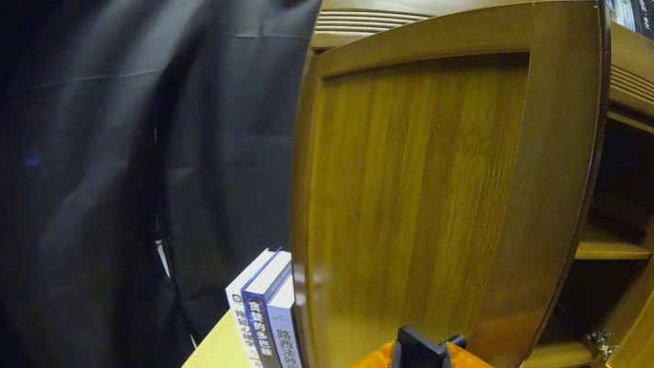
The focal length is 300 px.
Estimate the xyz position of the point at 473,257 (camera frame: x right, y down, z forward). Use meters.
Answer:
(0.067, 0.039, 0.123)

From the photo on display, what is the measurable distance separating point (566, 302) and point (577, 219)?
645 mm

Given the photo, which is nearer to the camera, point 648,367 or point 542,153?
point 542,153

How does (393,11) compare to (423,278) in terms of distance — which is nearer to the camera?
(423,278)

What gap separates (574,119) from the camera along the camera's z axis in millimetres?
74

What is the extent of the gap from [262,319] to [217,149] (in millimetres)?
465

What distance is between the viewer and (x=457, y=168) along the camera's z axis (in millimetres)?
134

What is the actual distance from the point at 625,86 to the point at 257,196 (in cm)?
75.7

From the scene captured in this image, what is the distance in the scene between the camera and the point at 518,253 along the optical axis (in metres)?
0.10

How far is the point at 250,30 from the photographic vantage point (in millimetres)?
646

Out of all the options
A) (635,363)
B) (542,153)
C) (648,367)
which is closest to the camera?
(542,153)

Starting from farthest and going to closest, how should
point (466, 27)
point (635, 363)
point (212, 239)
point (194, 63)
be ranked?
point (212, 239), point (194, 63), point (635, 363), point (466, 27)

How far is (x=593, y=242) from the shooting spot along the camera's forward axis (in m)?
0.30

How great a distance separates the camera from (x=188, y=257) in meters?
0.66

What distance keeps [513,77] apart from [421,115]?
6.1 cm

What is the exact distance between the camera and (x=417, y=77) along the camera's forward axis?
0.518 feet

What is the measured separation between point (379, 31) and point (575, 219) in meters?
0.28

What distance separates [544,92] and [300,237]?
275 millimetres

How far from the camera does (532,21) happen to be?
85 mm

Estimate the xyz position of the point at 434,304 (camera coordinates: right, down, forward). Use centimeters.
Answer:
(5.6, 7.5, 14.4)

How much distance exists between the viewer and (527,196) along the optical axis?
0.307 ft

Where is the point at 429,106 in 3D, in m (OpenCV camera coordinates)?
(0.053, -0.049, 0.150)
